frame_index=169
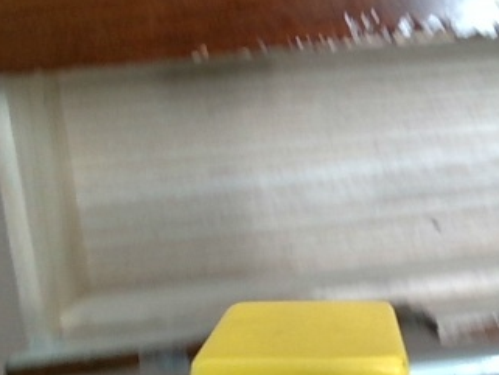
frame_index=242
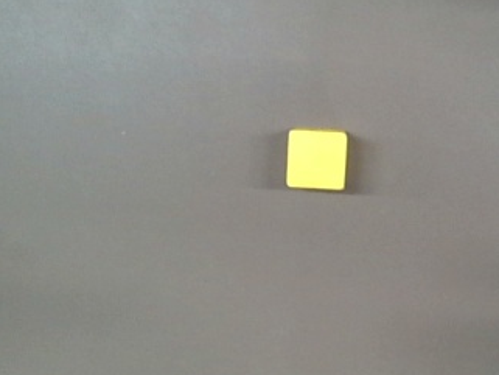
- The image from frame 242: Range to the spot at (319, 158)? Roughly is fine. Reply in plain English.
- The depth at the spot at (319, 158) is 512 millimetres.
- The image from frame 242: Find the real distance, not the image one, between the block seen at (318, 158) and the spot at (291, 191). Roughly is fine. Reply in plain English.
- Straight-line distance, the block seen at (318, 158) to the spot at (291, 191): 74 millimetres.
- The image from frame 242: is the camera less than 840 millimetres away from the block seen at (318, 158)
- Yes
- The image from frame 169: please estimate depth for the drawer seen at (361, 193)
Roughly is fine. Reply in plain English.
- The drawer seen at (361, 193) is at a depth of 302 millimetres.
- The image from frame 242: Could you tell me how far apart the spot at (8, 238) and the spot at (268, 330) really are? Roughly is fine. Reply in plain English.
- Taking depth into account, the spot at (8, 238) and the spot at (268, 330) are 270 millimetres apart.
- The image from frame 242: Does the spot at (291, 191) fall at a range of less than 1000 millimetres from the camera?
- Yes
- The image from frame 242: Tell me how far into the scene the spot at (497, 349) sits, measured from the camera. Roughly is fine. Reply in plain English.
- The distance from the camera to the spot at (497, 349) is 559 millimetres.
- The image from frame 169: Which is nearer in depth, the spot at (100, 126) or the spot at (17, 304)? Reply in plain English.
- Comparing the spot at (100, 126) with the spot at (17, 304), the nearer to the camera is the spot at (100, 126).
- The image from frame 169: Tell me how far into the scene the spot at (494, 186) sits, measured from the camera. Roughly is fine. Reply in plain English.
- The distance from the camera to the spot at (494, 186) is 292 millimetres.
